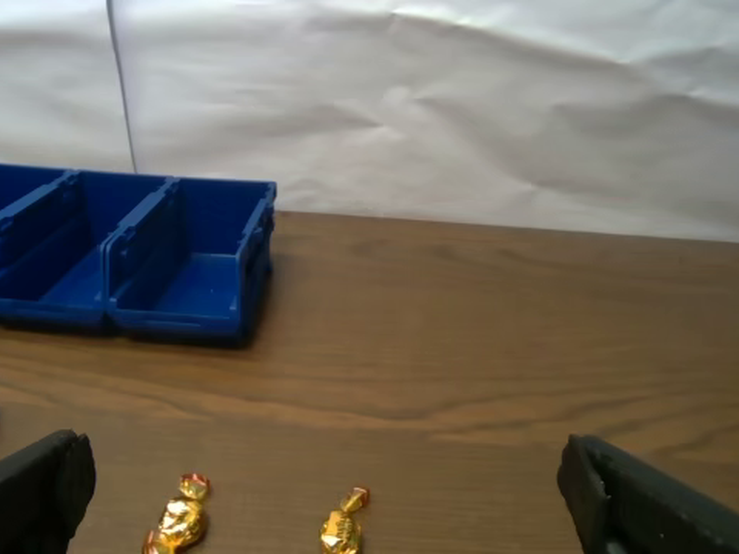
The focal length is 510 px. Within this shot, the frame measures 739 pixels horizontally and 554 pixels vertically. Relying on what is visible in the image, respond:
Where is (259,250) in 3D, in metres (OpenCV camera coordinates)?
(-0.092, -0.022, 0.415)

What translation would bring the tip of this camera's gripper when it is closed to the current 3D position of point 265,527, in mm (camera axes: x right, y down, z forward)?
(-47, 100, 160)

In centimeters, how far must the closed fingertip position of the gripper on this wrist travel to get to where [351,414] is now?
24.4

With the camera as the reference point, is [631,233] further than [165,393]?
Yes

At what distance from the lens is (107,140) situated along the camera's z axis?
0.565 metres

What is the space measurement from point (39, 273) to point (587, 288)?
1.654ft

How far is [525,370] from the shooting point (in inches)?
15.48

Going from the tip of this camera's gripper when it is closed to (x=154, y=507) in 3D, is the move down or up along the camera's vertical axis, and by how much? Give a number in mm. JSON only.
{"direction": "down", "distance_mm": 93}

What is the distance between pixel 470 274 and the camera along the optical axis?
0.517 metres

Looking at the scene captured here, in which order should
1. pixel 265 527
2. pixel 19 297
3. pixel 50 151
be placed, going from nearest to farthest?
pixel 265 527
pixel 19 297
pixel 50 151

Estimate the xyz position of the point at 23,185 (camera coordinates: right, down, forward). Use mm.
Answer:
(-336, -89, 465)

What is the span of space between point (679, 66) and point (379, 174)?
322 millimetres

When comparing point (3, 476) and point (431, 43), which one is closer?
point (3, 476)

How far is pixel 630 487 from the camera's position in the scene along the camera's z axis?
8.3 centimetres

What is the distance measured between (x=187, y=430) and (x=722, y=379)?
1.305 feet

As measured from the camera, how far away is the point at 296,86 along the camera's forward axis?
21.14 inches

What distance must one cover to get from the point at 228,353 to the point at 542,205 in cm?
41.6

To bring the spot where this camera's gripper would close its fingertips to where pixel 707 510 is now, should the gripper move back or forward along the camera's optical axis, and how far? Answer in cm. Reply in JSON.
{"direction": "back", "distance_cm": 2.8}

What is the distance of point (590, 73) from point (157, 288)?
1.570ft

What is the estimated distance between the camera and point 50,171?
0.462 m

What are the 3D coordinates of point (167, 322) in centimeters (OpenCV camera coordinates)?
(-14.7, 3.3, 35.6)

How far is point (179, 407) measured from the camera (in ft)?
1.065

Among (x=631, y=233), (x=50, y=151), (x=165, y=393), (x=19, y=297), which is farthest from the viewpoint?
(x=631, y=233)

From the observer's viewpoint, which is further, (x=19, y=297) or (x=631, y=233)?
(x=631, y=233)

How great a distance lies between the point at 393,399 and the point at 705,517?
288mm

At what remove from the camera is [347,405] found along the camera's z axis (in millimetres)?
341

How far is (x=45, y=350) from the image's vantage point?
1.178ft
